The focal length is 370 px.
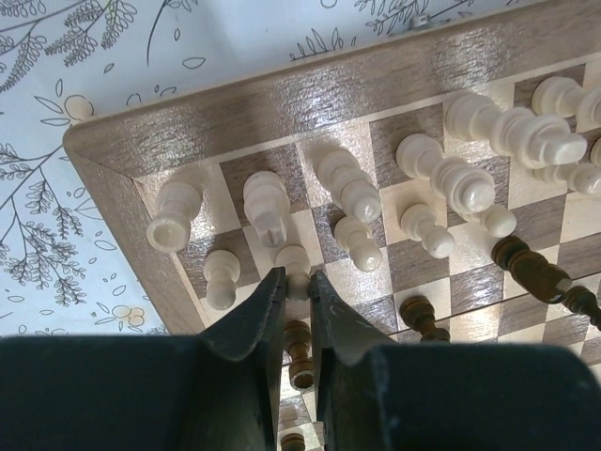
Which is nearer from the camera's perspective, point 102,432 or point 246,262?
point 102,432

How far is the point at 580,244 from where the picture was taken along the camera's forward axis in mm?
194

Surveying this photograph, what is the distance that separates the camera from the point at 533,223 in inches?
7.15

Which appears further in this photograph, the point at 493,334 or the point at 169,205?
the point at 493,334

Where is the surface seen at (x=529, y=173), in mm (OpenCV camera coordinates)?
(105, -26, 168)

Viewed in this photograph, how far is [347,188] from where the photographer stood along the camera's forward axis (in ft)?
0.398

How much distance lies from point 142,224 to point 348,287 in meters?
0.099

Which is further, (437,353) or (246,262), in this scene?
(246,262)

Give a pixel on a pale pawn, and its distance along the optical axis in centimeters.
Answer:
(296, 260), 16.1 centimeters

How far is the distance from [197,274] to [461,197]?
11.4cm

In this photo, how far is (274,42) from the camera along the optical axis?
0.148 meters

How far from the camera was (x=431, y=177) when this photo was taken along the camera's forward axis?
0.128 m

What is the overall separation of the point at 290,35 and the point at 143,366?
147 mm

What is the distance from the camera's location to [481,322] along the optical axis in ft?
0.690

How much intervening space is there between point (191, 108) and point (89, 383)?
0.118 metres

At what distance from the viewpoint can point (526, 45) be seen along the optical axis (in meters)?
0.140

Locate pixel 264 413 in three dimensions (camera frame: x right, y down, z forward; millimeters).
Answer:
(-7, 37, 72)

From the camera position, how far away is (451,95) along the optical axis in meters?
0.144
